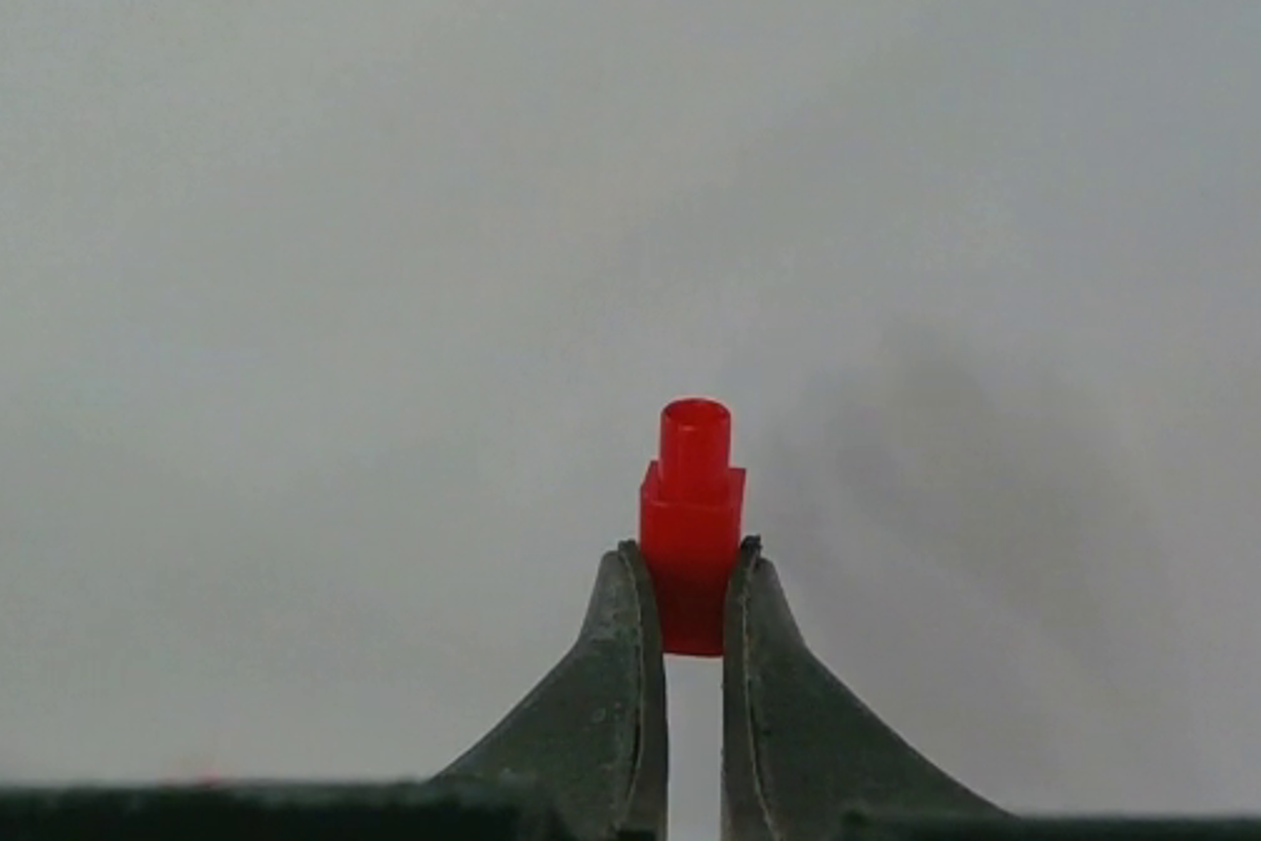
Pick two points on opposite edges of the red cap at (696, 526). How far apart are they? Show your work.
Physical size: about 1.2 cm
Edge pixels: (641, 523), (738, 530)
Size in pixels = sqrt((738 - 641)^2 + (530 - 523)^2) = 97 px
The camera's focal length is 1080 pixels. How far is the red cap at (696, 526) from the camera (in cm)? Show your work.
Depth = focal length * physical size / size in pixels = 1080 * 1.2 / 97 = 13.4 cm
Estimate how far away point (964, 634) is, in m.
0.239
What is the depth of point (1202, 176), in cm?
17.7
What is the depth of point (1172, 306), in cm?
19.3
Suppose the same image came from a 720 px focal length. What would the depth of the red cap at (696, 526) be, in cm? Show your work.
Depth = focal length * physical size / size in pixels = 720 * 1.2 / 97 = 8.9 cm
